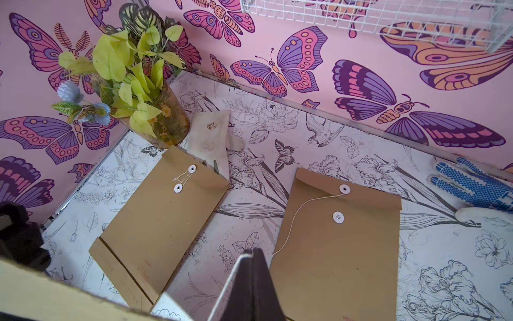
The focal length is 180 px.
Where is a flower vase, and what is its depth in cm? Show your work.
Position in the image: (170, 124)
Opposite edges: (152, 144), (179, 102)
Size in the image = sqrt((179 - 152)^2 + (144 - 102)^2) = 50 px
True size ≈ 14.3 cm
Depth = focal length * true size / size in the image = 180 * 14.3 / 50 = 51.5 cm
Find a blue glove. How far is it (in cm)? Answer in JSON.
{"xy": [457, 177], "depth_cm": 39.9}
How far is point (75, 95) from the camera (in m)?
0.387
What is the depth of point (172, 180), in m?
0.506
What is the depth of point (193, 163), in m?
0.514
